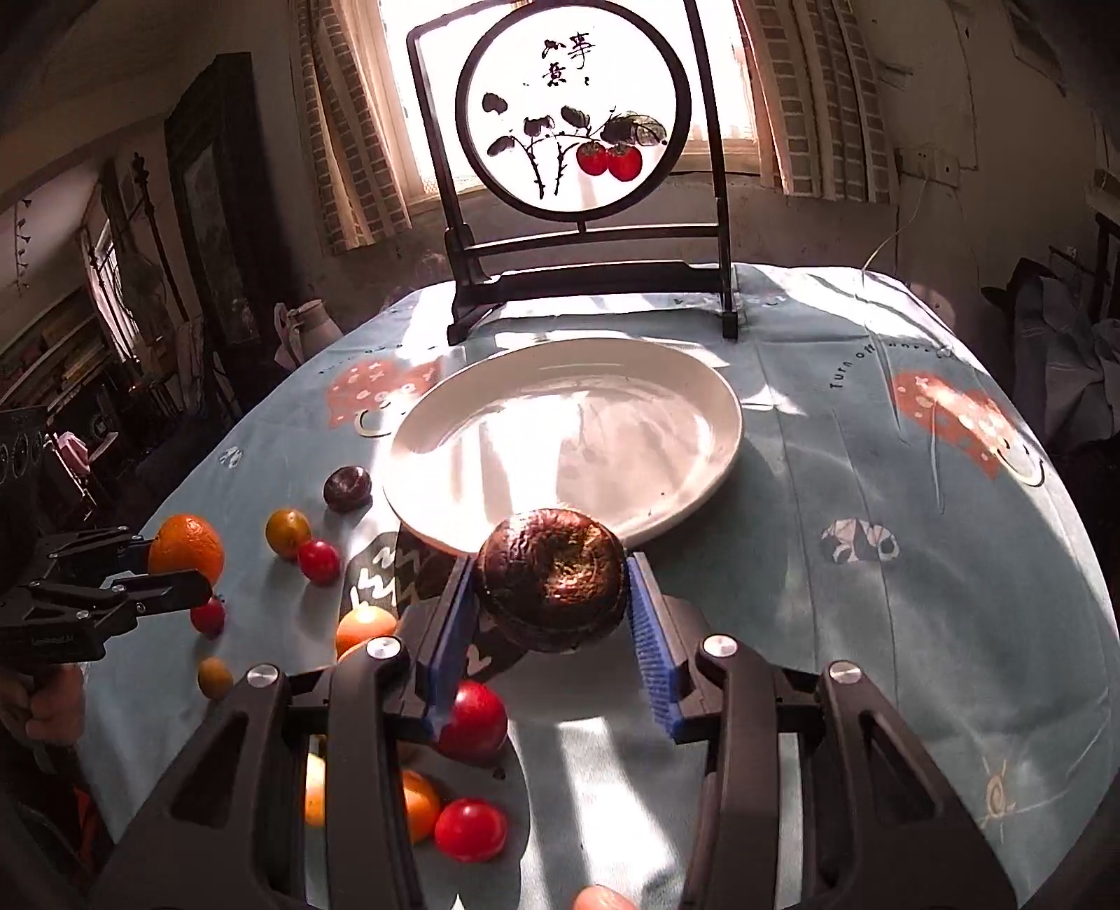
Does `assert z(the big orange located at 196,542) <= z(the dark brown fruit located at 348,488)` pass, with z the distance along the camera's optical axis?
yes
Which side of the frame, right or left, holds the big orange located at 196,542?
left
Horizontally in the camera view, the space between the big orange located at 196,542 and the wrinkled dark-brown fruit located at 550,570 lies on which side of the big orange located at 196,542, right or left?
right
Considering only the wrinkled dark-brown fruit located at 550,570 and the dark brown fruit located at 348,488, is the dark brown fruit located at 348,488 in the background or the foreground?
the background
